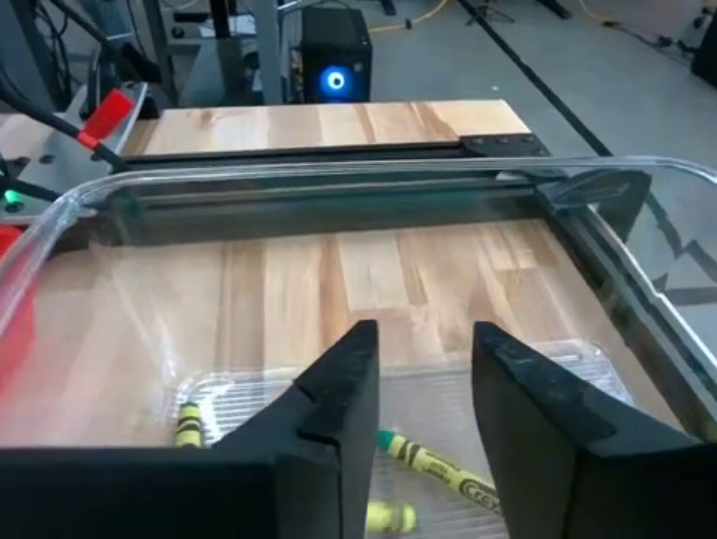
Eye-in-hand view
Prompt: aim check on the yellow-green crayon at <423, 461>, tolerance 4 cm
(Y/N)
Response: N.

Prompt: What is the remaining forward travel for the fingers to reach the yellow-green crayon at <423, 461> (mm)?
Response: 58

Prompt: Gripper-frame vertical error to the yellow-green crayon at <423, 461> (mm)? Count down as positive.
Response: 85

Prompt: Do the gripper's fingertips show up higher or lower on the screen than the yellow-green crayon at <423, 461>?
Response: Higher.

